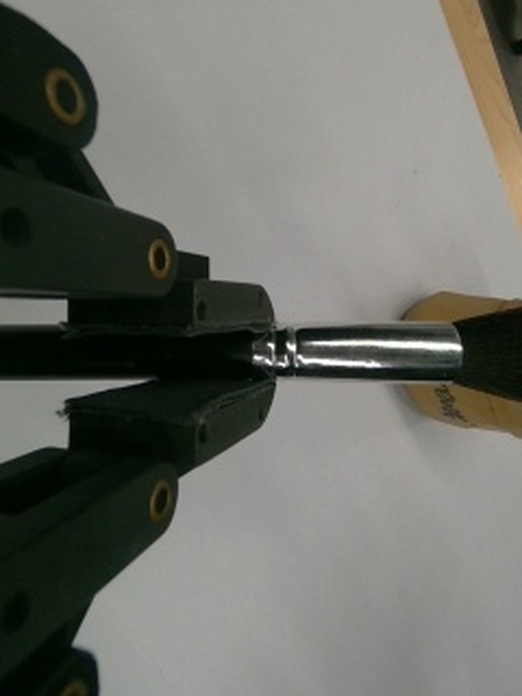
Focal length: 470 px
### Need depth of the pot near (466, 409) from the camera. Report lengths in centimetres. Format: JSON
{"result_cm": 26.8}

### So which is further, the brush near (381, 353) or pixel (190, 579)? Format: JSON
{"result": "pixel (190, 579)"}

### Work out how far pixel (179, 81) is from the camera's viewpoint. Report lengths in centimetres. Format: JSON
{"result_cm": 20.3}

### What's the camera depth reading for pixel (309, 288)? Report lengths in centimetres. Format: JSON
{"result_cm": 25.4}

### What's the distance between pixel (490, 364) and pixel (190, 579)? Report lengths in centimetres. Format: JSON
{"result_cm": 18.5}

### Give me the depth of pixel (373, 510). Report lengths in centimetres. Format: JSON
{"result_cm": 29.1}

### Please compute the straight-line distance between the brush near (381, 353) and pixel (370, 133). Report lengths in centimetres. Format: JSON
{"result_cm": 23.5}

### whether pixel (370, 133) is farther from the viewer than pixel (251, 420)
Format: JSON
{"result": true}

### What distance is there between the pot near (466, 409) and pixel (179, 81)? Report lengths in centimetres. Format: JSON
{"result_cm": 22.8}

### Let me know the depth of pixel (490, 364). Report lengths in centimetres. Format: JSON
{"result_cm": 8.6}

